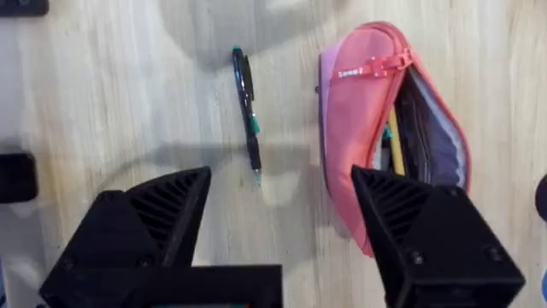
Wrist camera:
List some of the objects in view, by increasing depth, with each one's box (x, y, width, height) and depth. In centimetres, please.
pink pencil case: [320, 22, 151, 234]; 27.4 cm
black plastic object: [0, 153, 38, 51]; 29.8 cm
black pen: [232, 47, 30, 138]; 32.6 cm
yellow pencil: [388, 108, 17, 67]; 33.3 cm

